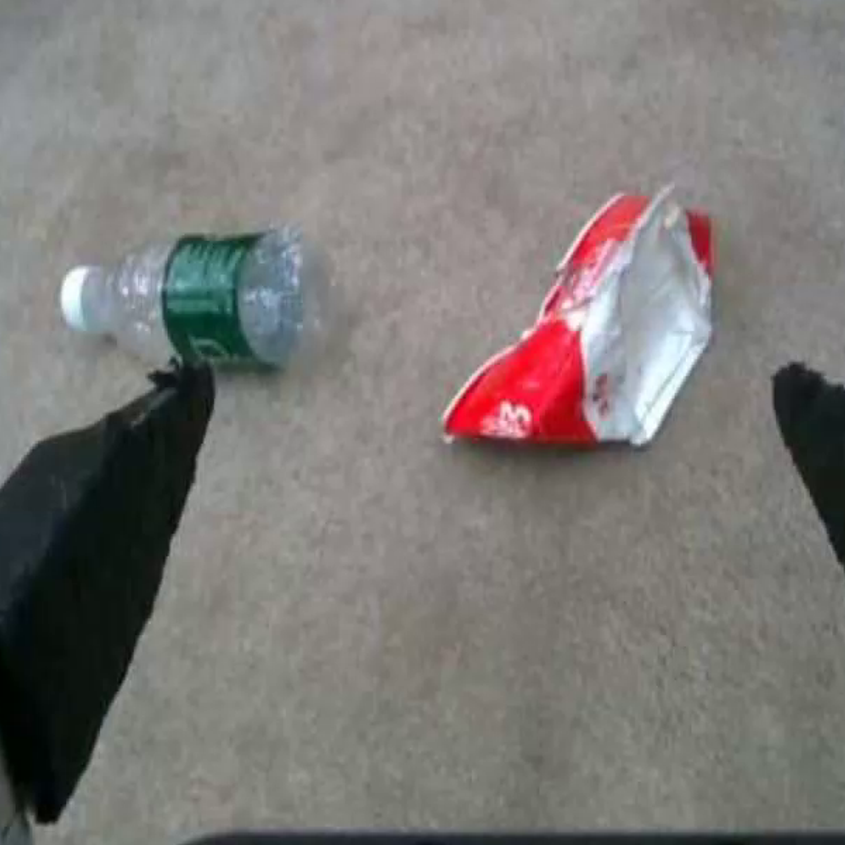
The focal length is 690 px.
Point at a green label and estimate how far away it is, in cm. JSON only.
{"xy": [200, 311], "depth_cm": 38.1}
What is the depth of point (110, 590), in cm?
9.0
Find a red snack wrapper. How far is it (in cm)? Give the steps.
Location: (618, 335)
Opposite edges: (535, 442), (705, 216)
Size in pixels = sqrt((705 - 535)^2 + (442 - 216)^2) = 283 px
Actual size ≈ 13.5 cm
Depth = focal length * actual size / size in pixels = 690 * 13.5 / 283 = 32.9 cm
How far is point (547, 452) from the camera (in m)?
0.35
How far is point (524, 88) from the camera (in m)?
0.52
